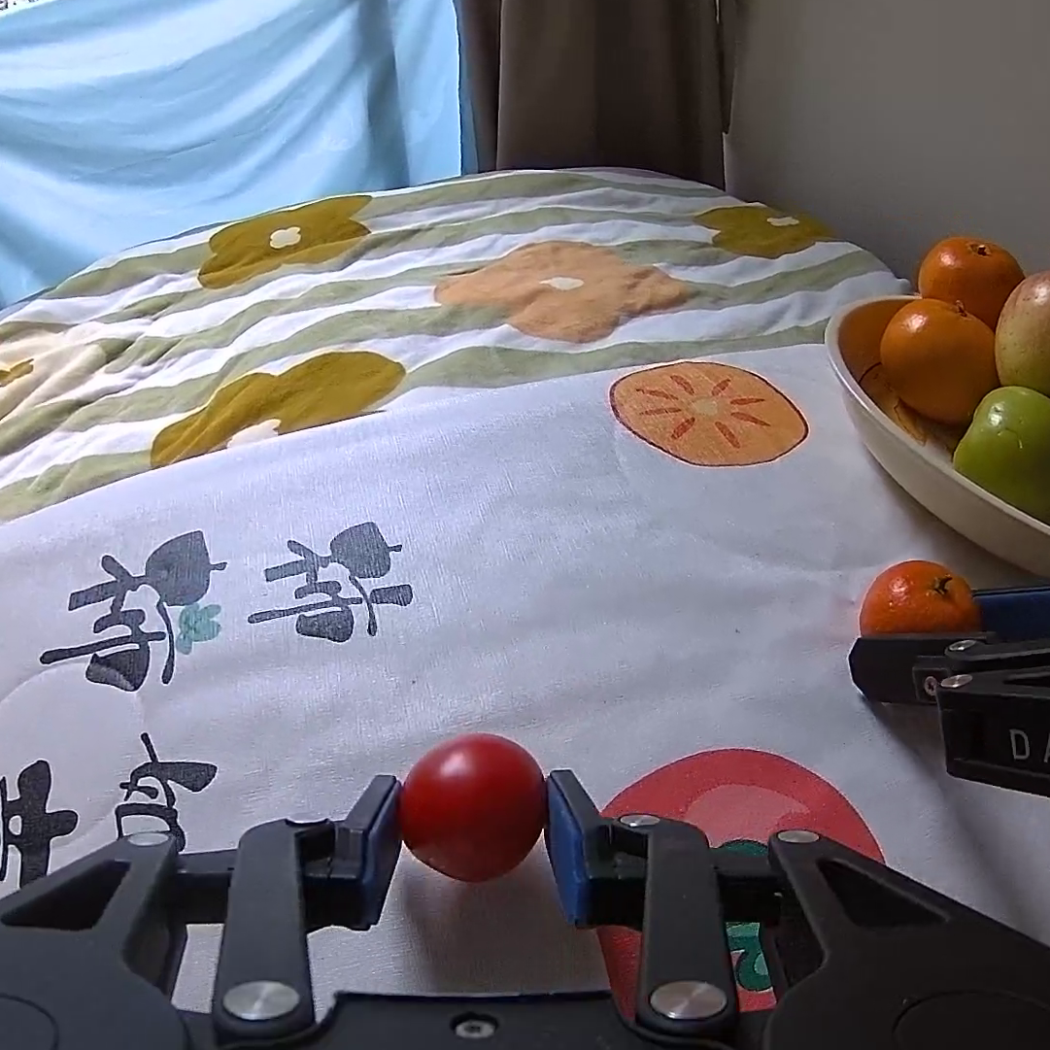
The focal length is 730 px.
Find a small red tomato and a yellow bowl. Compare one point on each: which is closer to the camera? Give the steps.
Small red tomato: at (474, 797), depth ≈ 13.7 cm
Yellow bowl: at (911, 447), depth ≈ 20.7 cm
Depths: 13.7 < 20.7
Closer to the camera: small red tomato
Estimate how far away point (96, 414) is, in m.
0.707
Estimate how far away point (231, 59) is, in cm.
102.2
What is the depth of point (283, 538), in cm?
25.0
